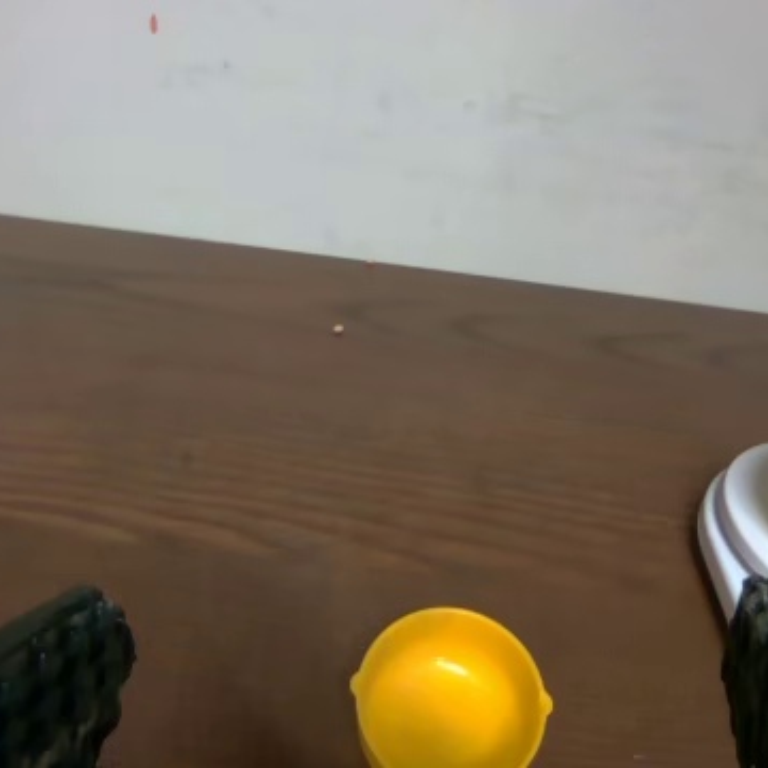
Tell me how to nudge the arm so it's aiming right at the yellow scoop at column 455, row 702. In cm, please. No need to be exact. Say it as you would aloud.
right: one centimetre and down: fifteen centimetres

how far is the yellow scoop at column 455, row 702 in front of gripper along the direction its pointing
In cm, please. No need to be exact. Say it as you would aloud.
eleven centimetres

